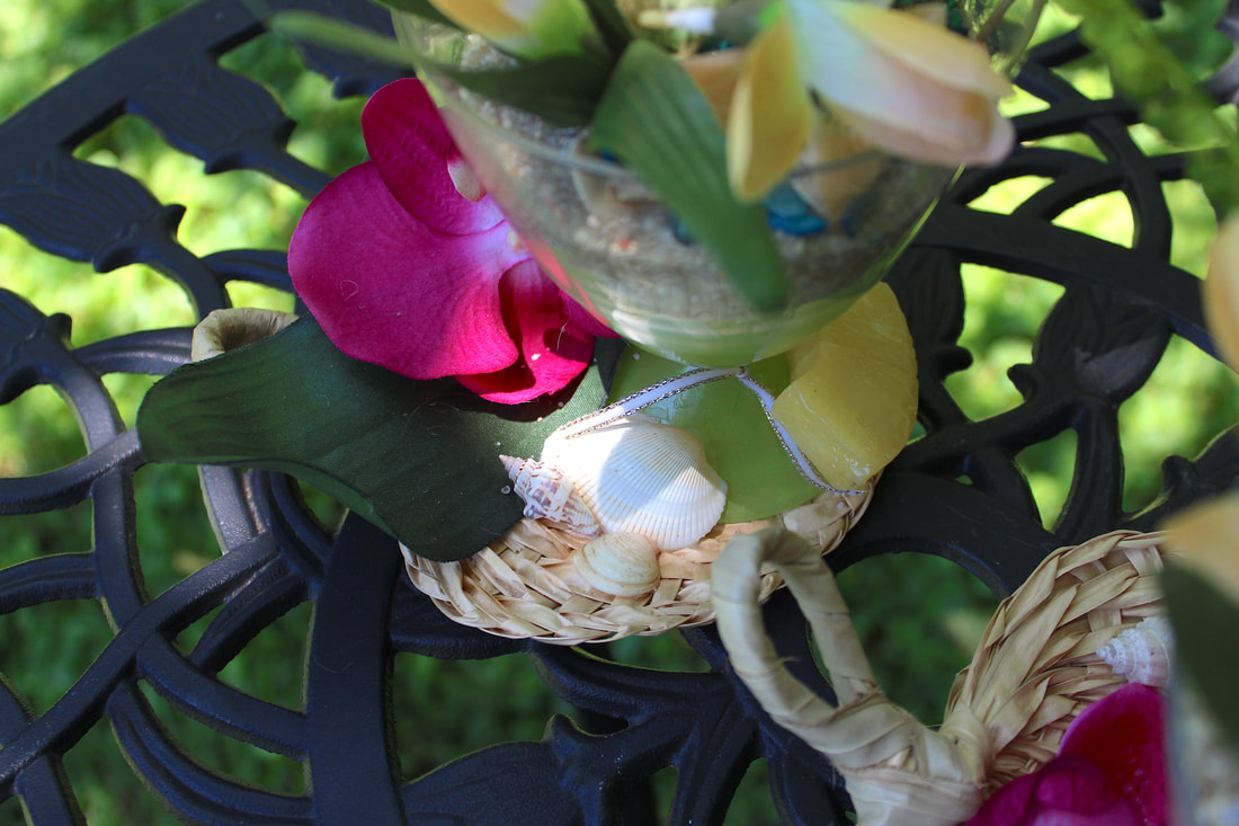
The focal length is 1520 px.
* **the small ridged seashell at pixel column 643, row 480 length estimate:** 53 mm
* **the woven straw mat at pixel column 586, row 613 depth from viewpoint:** 413 mm
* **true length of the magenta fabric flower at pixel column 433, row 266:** 86 mm
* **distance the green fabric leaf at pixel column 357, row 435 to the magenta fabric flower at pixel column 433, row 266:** 54 mm
